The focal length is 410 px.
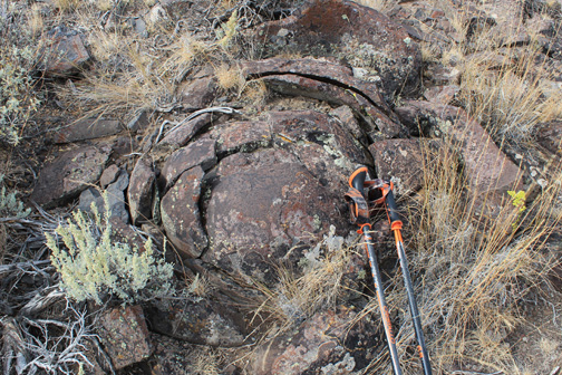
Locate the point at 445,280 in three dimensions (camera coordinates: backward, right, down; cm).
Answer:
(-254, 103, 58)

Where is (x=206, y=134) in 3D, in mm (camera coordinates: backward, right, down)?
(-2962, -535, -383)

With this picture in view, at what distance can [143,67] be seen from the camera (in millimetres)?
3850

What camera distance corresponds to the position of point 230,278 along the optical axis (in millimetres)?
2547

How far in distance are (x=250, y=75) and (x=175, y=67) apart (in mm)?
980

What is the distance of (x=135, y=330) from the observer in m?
2.31

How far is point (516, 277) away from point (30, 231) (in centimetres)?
324

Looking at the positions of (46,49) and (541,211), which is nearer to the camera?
(541,211)

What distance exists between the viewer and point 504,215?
8.71 feet

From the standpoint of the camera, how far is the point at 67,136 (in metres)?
3.33

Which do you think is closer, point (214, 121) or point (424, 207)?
point (424, 207)

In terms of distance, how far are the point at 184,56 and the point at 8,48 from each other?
4.54ft

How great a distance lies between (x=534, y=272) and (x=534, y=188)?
627 millimetres

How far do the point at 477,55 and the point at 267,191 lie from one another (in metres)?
3.03

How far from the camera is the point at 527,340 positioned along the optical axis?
245 centimetres

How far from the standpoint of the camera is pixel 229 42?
149 inches

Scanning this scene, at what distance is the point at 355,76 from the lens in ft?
11.6

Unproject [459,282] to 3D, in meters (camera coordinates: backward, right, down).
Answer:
(-2.57, 1.13, 0.60)

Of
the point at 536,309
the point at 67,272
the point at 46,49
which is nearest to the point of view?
the point at 67,272

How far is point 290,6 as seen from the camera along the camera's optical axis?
4382 millimetres

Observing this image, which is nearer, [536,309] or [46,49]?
[536,309]

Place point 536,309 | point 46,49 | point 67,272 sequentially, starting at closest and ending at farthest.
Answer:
point 67,272 < point 536,309 < point 46,49

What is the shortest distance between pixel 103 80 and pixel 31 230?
168 centimetres
